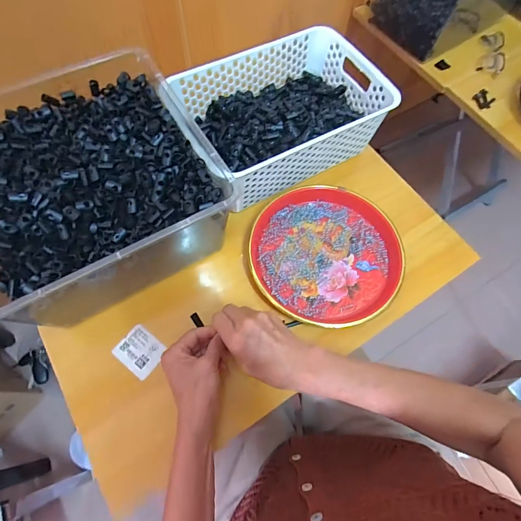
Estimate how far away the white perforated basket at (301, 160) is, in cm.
52.5
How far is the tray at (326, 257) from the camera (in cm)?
48.1
